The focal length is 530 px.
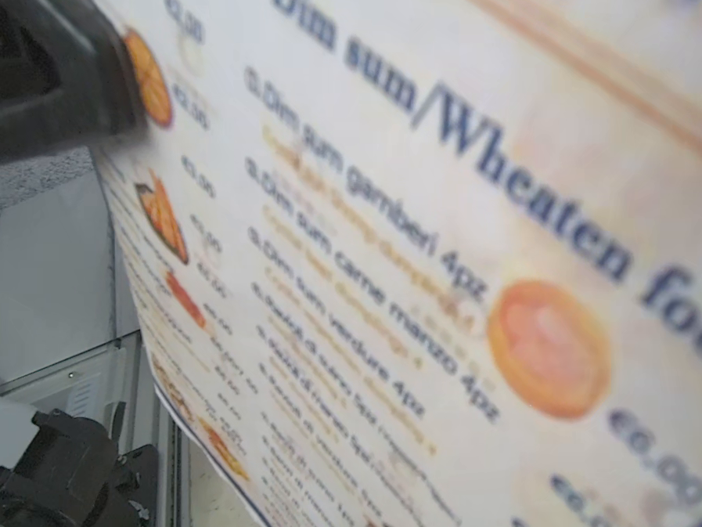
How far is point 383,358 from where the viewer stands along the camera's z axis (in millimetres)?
81

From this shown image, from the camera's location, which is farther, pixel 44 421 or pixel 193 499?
pixel 193 499

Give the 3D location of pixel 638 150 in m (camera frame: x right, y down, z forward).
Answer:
(0.023, -0.008, 0.039)

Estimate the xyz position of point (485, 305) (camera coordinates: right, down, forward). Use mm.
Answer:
(16, 5, 59)

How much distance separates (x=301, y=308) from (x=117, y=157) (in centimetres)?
5.8

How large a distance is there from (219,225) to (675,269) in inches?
3.13

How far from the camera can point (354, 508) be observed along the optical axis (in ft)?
0.385

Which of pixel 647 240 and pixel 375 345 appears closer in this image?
pixel 647 240

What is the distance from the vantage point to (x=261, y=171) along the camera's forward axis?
0.082 m

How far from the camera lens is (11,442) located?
0.417 meters

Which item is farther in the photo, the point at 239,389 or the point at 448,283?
the point at 239,389

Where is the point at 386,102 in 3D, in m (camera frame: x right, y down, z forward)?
(0.004, -0.015, 0.056)

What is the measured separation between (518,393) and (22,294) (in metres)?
0.748

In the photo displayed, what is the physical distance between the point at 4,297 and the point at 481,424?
2.450ft

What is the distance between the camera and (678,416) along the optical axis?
48 mm

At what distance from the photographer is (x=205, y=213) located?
0.342ft

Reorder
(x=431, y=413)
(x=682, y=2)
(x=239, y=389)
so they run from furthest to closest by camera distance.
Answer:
(x=239, y=389) > (x=431, y=413) > (x=682, y=2)

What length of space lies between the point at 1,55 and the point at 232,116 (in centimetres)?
8.2

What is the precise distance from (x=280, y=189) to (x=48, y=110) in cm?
6.1

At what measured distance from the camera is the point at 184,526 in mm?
517

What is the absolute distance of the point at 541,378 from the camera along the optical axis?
5.8cm

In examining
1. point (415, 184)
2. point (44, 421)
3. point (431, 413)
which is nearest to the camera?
point (415, 184)

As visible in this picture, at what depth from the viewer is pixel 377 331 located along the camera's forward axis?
0.259 ft
